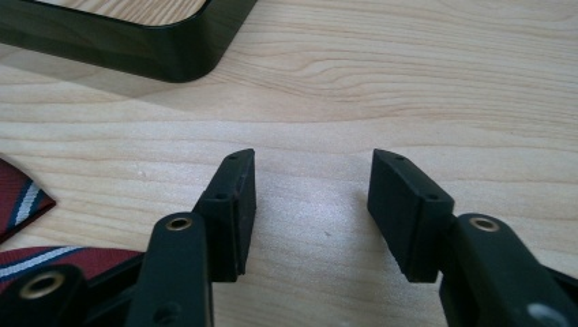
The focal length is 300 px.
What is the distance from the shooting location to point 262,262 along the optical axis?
0.101 m

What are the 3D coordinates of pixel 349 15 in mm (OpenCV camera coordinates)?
(35, -84, 167)

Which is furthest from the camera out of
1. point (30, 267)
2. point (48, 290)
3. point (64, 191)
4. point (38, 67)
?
point (38, 67)

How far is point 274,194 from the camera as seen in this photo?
114mm

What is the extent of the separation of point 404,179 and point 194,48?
102 mm

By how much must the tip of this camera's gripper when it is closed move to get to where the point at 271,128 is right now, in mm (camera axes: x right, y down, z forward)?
(-16, -21, 16)

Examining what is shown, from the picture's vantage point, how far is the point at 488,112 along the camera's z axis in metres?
0.133

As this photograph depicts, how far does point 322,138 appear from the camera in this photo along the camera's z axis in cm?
12.6

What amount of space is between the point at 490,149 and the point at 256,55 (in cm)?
11.5

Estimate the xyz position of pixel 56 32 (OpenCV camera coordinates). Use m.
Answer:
(-0.105, -0.060, 0.134)

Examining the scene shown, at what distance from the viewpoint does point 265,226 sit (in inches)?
4.22

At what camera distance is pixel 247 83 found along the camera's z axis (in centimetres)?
14.1

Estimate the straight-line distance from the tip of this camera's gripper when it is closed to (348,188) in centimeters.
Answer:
1.5

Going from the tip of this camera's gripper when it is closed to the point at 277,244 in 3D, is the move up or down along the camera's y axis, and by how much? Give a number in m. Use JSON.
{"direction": "down", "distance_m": 0.022}

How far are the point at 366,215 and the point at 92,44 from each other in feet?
0.461

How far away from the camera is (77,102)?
0.443ft

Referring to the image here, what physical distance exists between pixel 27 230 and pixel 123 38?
0.082m

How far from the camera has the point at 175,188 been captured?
114mm

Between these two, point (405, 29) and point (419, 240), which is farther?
point (405, 29)

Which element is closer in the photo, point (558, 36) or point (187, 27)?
point (187, 27)

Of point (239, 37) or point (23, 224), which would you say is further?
point (239, 37)

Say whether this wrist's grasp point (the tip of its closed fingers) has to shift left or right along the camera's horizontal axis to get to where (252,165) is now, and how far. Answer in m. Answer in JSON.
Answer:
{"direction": "left", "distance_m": 0.020}

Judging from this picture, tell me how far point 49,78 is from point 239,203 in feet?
0.448

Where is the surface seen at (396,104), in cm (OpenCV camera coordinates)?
(4.9, -2.7, 13.5)

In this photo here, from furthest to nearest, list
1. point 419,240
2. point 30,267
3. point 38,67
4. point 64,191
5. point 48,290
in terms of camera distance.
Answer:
point 38,67 > point 64,191 > point 30,267 > point 419,240 > point 48,290

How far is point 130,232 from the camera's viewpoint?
0.347 ft

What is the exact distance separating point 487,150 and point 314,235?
3.23 inches
